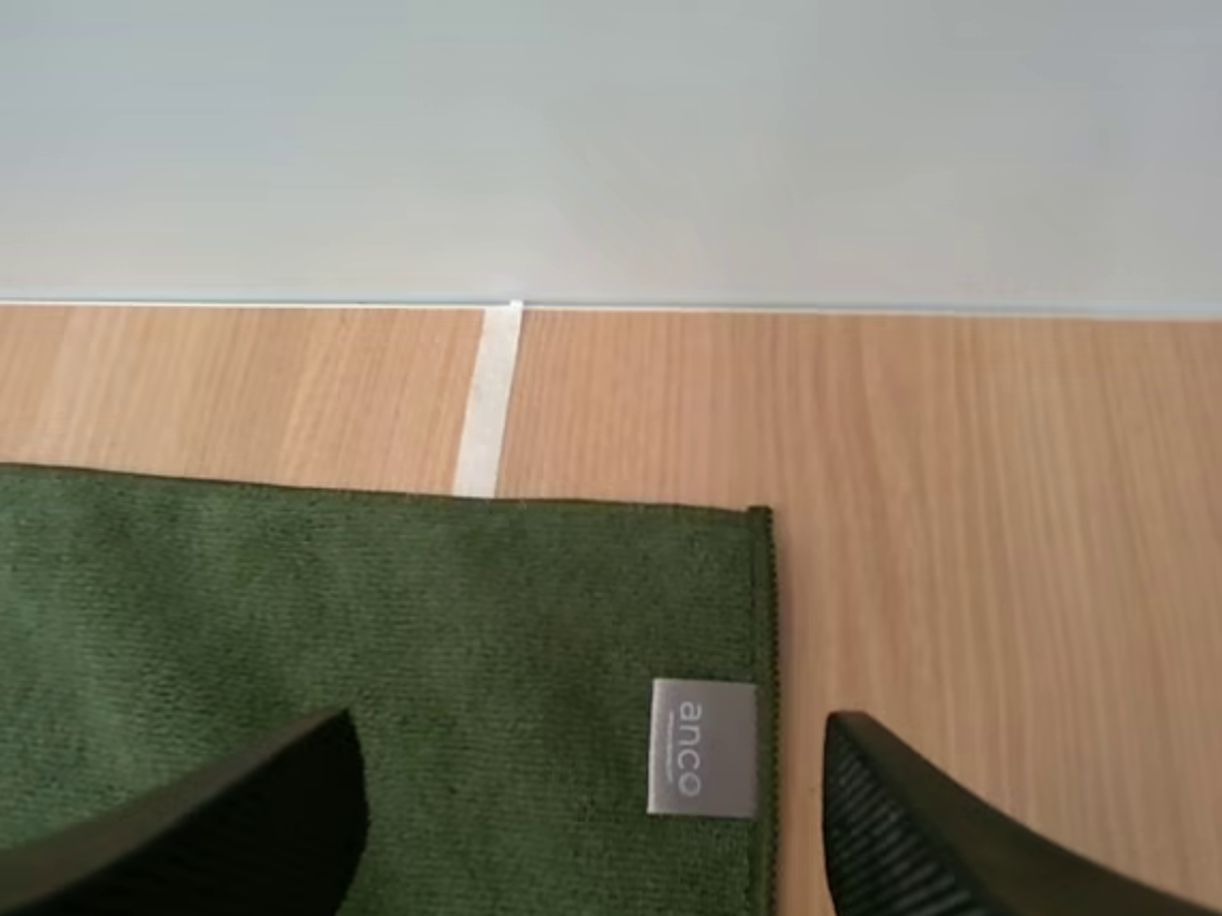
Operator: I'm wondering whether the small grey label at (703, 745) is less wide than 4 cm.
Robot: yes
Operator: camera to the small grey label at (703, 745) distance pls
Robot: approx. 20.1 cm
